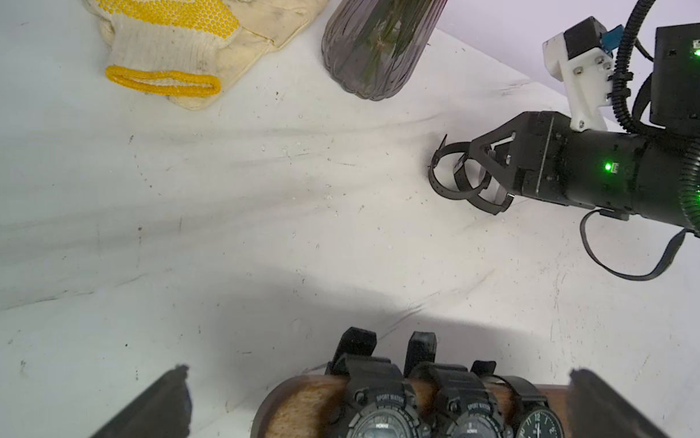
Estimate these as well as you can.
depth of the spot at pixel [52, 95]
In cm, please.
That's 28.8 centimetres.
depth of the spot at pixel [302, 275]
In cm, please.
That's 31.2 centimetres.
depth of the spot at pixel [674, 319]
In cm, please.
That's 49.3 centimetres.
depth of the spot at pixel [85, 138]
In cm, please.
That's 28.6 centimetres.
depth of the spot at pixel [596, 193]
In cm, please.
That's 27.5 centimetres.
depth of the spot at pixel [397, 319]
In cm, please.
That's 32.9 centimetres.
